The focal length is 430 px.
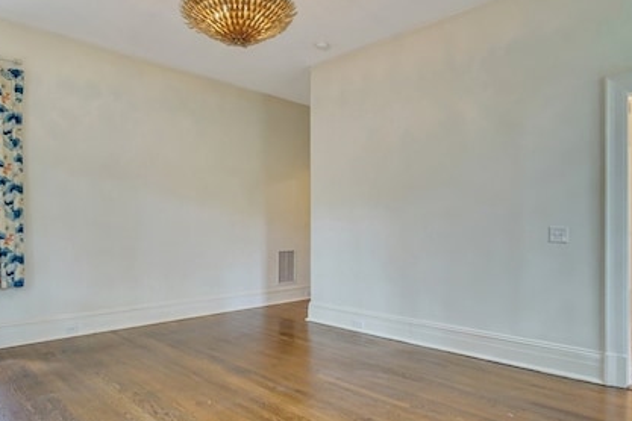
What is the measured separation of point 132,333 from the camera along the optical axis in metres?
4.91

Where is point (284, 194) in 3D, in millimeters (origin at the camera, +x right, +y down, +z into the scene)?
(-547, -256, 7186)

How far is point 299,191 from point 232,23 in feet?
15.1

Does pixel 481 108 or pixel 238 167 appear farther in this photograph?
pixel 238 167

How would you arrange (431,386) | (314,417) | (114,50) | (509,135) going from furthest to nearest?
(114,50) → (509,135) → (431,386) → (314,417)

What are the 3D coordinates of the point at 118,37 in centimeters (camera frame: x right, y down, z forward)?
(-221, -193, 477)

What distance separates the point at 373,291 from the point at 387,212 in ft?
3.05

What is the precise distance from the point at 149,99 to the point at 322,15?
8.36 ft

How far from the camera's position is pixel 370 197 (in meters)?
5.12

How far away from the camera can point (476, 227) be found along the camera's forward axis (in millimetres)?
4267

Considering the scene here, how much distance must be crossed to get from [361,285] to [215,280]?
2235 mm

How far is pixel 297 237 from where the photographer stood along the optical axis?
7393 millimetres

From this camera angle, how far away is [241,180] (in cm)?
657

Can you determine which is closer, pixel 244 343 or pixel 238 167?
pixel 244 343

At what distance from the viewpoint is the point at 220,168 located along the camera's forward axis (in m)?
6.31

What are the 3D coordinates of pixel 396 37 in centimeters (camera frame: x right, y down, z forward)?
(87, -191, 490)

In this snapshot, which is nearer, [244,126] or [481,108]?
[481,108]

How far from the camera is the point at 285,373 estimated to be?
145 inches

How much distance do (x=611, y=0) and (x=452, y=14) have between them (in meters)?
1.31

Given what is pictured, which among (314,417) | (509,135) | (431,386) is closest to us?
(314,417)

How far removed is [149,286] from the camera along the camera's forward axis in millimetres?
5443

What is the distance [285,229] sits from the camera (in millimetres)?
7214

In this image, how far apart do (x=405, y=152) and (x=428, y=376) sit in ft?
7.69
